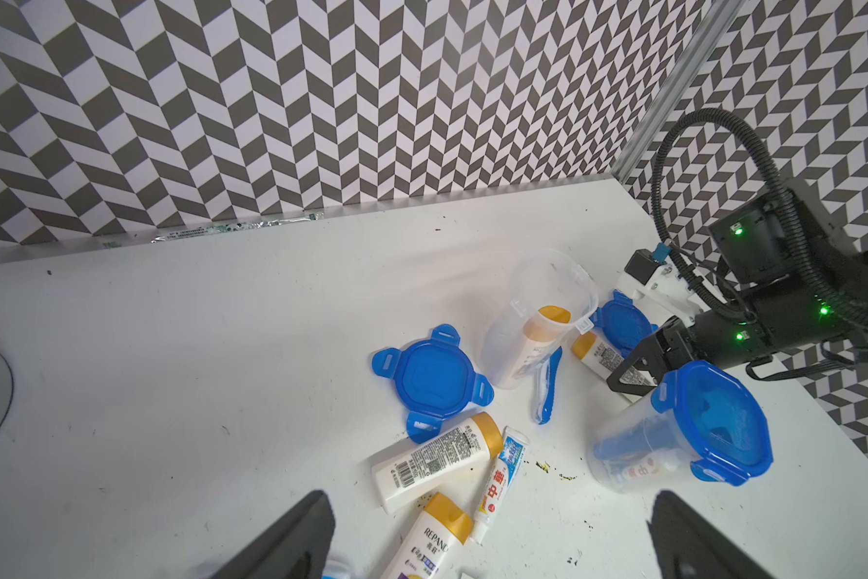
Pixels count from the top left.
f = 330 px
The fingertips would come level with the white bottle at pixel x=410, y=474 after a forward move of 12.8 cm.
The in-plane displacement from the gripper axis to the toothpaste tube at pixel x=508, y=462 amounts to 3.1 cm to the right and 18.2 cm down.
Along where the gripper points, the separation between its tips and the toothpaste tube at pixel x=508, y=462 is 16.6 cm.
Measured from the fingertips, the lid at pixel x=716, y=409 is 25.3 cm away.
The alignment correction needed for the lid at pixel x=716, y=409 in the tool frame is 19.0 cm to the right and 9.3 cm down.
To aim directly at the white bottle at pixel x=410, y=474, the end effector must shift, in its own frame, down.
